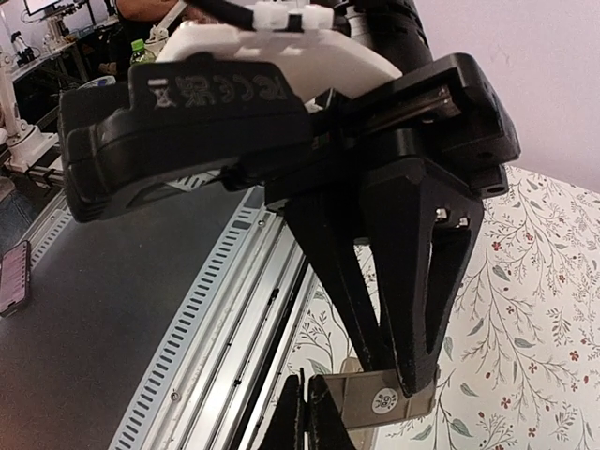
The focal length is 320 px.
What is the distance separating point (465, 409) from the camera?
0.931 feet

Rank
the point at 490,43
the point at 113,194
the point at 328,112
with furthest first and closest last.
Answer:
1. the point at 490,43
2. the point at 328,112
3. the point at 113,194

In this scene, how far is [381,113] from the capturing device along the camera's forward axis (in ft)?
0.308

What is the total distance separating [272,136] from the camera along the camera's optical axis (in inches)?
2.42

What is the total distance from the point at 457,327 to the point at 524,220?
254mm

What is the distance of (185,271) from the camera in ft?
1.414

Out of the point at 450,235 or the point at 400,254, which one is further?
the point at 450,235

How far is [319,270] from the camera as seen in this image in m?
0.114

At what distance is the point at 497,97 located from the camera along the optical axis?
8.1 cm

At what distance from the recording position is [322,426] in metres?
0.064

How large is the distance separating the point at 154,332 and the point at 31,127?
746 mm

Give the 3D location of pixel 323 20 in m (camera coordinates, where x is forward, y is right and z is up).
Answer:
(0.063, 0.005, 0.046)

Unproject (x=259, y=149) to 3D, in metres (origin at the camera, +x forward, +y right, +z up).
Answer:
(0.060, -0.008, 0.014)

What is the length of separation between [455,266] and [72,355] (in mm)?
470

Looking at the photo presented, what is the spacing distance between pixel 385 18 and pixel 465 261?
0.340ft

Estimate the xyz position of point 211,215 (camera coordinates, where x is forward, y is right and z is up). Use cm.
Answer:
(50.1, -14.4, 1.2)

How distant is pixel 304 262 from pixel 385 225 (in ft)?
1.141

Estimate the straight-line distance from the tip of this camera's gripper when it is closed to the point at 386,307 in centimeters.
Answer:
3.6

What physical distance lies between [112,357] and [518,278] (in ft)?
1.880

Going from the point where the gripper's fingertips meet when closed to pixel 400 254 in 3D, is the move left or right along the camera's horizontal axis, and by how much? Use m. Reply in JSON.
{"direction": "right", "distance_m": 0.028}

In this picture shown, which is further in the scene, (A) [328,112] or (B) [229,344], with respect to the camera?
(B) [229,344]

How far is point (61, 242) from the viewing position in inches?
18.91

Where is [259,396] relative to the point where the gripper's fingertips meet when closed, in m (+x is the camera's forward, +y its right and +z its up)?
(0.223, -0.048, -0.139)

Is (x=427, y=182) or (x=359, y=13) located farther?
(x=359, y=13)

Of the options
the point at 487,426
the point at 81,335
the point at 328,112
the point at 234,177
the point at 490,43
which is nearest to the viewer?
the point at 234,177

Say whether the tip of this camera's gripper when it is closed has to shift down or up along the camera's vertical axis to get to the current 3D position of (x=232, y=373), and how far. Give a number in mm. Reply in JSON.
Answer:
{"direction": "down", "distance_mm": 120}

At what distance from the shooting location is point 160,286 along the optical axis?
415 millimetres
